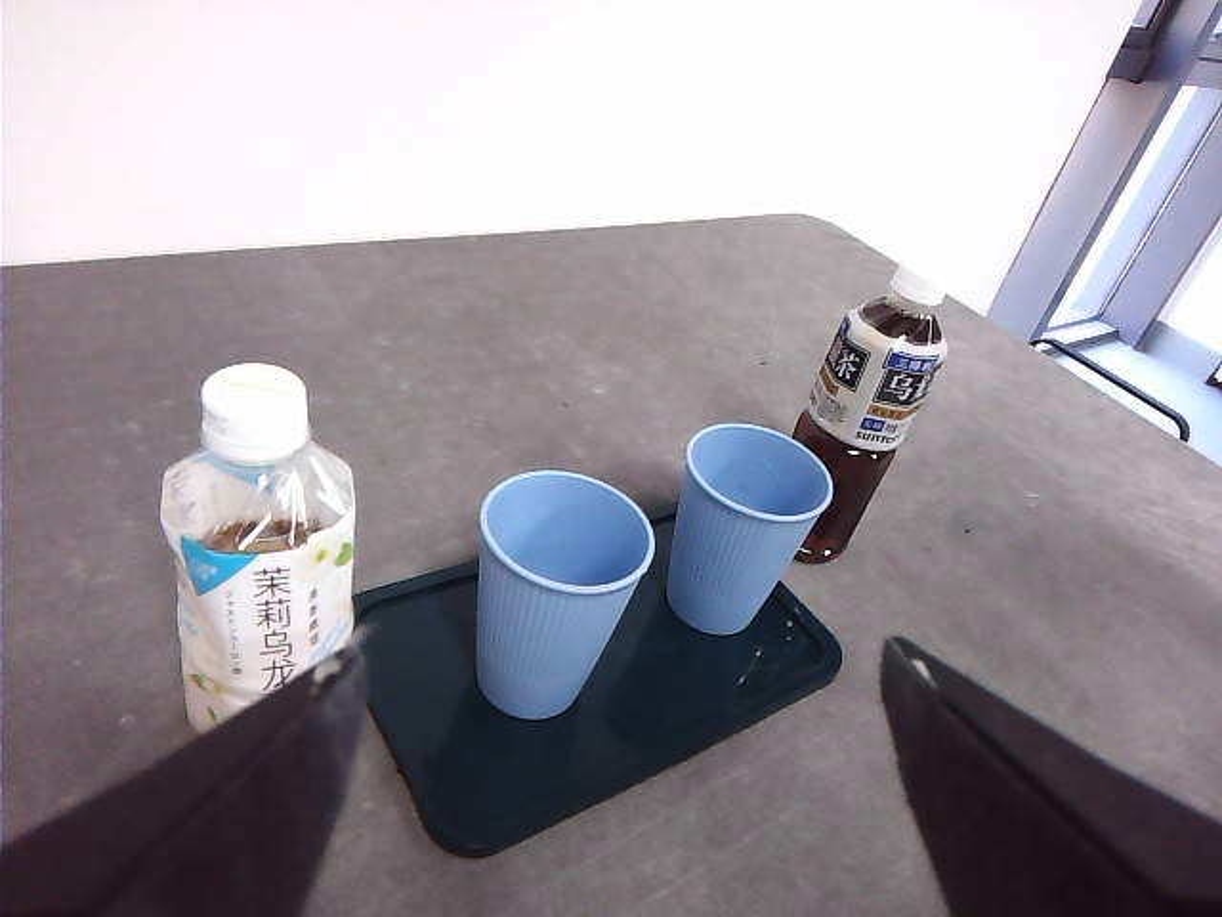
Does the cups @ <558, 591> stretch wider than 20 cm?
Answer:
no
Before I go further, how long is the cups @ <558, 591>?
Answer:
12.3 cm
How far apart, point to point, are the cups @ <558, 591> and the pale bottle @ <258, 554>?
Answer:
13.7 cm
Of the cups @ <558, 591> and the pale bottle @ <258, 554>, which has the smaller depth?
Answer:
the pale bottle
